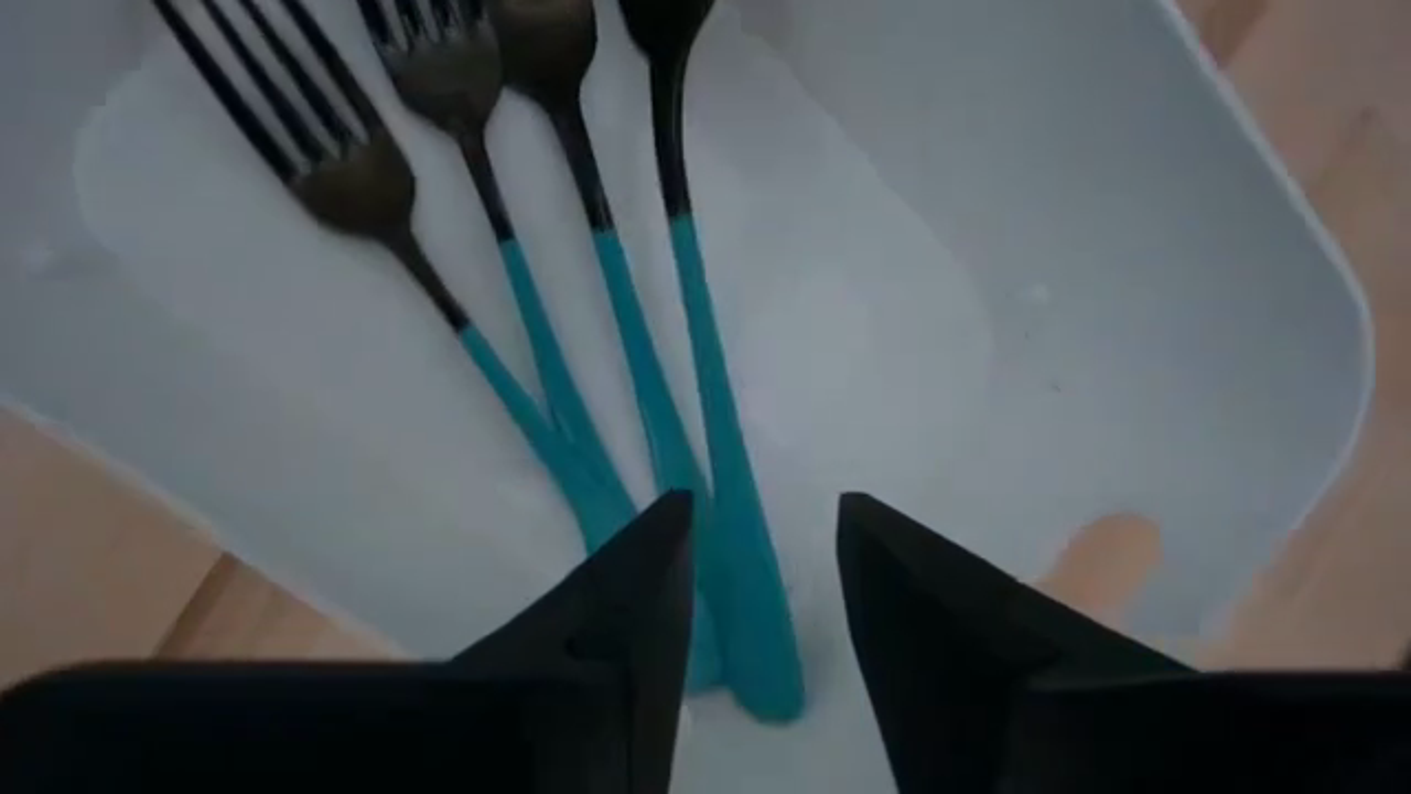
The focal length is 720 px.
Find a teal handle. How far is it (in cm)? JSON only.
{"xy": [569, 417], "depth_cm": 15.7}
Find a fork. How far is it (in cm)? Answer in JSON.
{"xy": [345, 173], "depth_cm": 13.5}
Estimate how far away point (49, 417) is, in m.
0.136
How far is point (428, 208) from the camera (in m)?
0.149
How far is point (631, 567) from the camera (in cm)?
7.7
